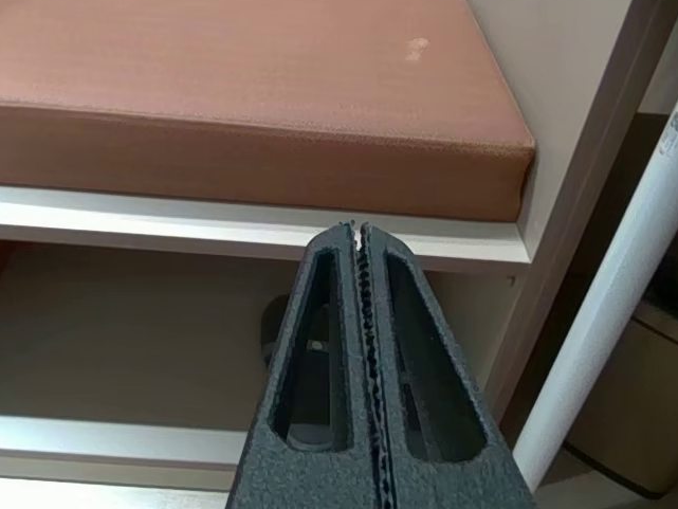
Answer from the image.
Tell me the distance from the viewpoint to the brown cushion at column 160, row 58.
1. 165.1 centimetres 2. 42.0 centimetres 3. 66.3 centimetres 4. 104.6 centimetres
3.
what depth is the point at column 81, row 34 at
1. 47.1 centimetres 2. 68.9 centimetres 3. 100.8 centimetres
2.
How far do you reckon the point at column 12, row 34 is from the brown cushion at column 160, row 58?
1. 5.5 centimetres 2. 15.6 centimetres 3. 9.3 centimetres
2.
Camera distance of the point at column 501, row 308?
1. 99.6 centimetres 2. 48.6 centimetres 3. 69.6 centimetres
3.
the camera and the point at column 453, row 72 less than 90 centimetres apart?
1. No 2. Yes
2.
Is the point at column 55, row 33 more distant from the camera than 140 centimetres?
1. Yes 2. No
2.
